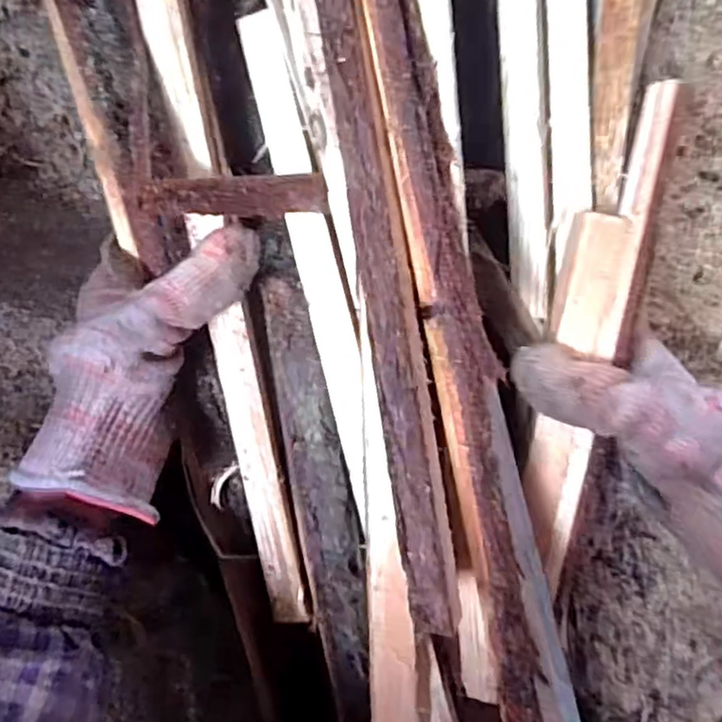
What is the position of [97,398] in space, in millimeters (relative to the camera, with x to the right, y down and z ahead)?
(-109, 14, 265)

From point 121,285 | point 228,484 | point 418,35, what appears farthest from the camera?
point 228,484

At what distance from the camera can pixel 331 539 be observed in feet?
1.046

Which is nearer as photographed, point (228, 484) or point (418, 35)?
point (418, 35)

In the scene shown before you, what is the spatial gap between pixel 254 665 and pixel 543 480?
0.180m

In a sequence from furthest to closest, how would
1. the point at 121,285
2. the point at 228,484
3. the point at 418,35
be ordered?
the point at 228,484
the point at 121,285
the point at 418,35

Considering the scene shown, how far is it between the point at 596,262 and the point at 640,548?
0.649 feet

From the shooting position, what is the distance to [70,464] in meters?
0.256

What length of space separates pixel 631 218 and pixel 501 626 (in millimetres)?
170

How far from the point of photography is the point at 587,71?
30.5cm

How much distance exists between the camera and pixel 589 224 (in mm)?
286

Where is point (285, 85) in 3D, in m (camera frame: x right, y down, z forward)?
(-0.036, -0.126, 0.290)

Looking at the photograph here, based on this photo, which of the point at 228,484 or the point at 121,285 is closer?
the point at 121,285

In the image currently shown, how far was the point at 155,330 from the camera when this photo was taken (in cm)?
27.0

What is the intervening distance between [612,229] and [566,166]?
1.90 inches

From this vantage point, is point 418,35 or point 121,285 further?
point 121,285

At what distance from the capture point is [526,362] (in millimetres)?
284

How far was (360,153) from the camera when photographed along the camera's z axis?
0.234 m

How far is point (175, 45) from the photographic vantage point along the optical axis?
26.1 cm

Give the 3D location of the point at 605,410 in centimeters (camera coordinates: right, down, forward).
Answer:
(9.6, 1.7, 27.9)

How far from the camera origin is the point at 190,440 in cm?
32.7

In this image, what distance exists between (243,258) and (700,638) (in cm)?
35.0

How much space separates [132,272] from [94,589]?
0.137 m
